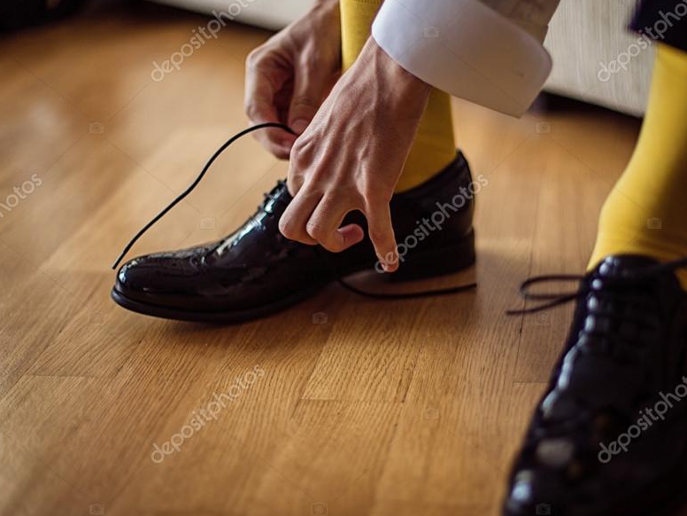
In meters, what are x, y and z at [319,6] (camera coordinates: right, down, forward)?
(-0.02, -0.26, 0.94)

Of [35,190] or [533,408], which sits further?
[35,190]

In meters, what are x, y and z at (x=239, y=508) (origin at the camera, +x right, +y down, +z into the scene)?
(-0.07, 0.17, 0.63)

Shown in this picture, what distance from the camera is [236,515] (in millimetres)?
620

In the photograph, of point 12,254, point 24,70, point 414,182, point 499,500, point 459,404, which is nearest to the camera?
point 499,500

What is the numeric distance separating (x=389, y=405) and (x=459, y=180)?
27 cm

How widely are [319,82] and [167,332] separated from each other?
29 centimetres

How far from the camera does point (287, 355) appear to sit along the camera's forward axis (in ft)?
2.67

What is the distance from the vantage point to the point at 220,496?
25.3 inches

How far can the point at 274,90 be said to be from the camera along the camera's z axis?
93cm

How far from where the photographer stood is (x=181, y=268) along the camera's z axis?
850 mm

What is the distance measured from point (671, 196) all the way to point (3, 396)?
1.87 ft

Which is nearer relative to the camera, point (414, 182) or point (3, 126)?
point (414, 182)

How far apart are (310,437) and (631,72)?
2.18 feet

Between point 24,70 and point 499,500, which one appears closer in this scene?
point 499,500

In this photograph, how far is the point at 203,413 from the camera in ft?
2.43

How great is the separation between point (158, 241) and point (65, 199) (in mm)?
200

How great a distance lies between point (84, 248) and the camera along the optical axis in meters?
1.04

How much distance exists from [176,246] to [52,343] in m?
0.21

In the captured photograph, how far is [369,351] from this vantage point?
0.81 meters

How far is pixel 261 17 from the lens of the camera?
1.64 metres

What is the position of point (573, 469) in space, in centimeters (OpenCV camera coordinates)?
(14, 13, 54)

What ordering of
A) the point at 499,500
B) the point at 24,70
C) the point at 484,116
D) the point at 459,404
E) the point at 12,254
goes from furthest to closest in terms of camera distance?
the point at 24,70
the point at 484,116
the point at 12,254
the point at 459,404
the point at 499,500
